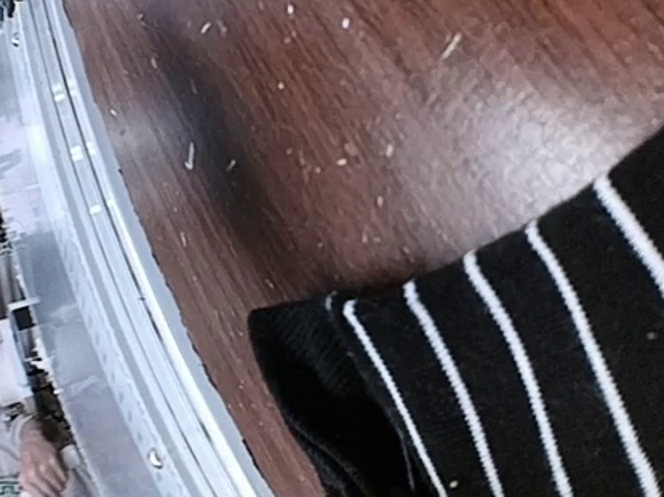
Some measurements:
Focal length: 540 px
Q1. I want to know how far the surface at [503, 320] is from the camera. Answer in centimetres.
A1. 6.4 centimetres.

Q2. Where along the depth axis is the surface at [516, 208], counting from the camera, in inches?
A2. 2.5 inches.

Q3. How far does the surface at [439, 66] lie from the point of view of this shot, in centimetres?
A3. 6.8 centimetres.

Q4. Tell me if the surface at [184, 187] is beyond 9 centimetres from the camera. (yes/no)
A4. Yes.

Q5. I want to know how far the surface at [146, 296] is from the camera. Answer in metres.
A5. 0.186 metres.

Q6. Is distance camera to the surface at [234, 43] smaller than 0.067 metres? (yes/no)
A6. No.

